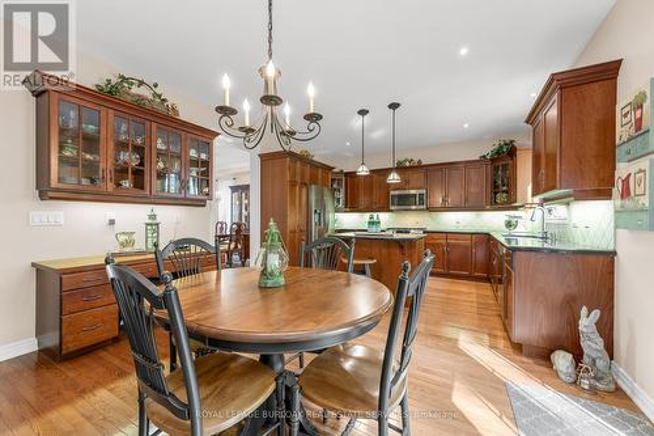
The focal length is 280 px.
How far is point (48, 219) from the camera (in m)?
2.488
